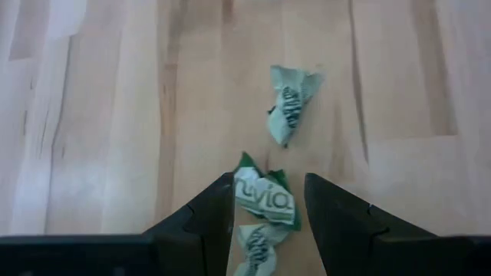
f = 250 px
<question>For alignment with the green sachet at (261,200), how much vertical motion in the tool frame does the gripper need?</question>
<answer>3.0 cm down</answer>
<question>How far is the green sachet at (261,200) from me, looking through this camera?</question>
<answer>14.9 cm</answer>
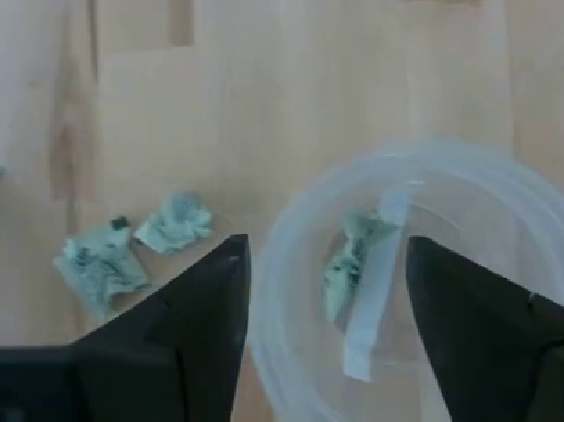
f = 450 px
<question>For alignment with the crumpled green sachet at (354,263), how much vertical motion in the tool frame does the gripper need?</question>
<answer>4.4 cm down</answer>
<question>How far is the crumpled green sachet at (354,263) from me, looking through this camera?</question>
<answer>19.0 cm</answer>
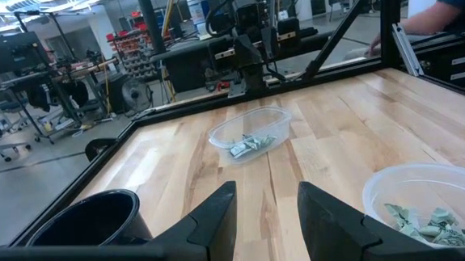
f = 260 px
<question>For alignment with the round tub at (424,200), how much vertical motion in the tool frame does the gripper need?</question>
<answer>8.8 cm down</answer>
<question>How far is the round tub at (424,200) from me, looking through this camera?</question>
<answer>26.8 cm</answer>
